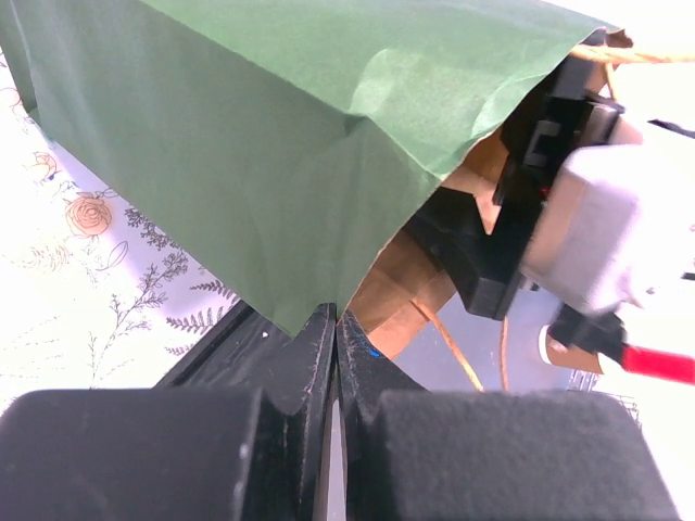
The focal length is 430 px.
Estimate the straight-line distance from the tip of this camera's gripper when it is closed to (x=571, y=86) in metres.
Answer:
0.122

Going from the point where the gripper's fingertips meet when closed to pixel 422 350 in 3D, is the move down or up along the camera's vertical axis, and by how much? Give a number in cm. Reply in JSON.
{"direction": "down", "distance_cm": 7.9}

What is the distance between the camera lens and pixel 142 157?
6.76 inches

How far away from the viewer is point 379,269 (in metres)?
0.212

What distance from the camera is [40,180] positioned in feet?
0.861

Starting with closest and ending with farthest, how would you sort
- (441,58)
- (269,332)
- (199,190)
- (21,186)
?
(441,58) → (199,190) → (21,186) → (269,332)

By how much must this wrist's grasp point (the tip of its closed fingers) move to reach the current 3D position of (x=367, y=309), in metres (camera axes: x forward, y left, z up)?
(0.051, -0.015, -0.003)

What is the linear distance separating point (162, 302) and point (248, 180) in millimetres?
202

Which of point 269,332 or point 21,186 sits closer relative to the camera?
point 21,186

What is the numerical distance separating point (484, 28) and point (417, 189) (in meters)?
0.050

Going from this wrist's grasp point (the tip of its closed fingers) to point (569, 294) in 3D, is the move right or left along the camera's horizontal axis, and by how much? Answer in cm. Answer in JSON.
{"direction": "right", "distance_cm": 6.7}

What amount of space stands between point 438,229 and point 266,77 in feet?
0.403

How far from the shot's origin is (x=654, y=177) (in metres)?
0.109

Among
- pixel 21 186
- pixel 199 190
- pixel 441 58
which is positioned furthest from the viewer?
pixel 21 186

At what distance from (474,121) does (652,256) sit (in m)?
0.058

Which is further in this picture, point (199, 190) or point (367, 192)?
point (199, 190)

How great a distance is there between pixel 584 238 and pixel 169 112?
136 mm

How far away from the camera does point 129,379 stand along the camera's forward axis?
284mm

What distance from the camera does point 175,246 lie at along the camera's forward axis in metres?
0.312

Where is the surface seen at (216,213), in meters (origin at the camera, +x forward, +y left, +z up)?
(0.151, 0.043, 0.018)

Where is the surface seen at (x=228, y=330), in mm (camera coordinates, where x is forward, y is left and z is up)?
(336, 87, -52)

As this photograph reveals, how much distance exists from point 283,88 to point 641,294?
0.109m

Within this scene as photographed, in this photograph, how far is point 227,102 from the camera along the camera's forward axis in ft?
0.412

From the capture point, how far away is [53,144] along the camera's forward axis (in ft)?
0.881

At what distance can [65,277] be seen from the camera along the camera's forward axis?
0.266m

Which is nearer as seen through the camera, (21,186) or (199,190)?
(199,190)

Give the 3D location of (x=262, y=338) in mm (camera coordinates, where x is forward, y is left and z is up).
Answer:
(355, 64, -61)
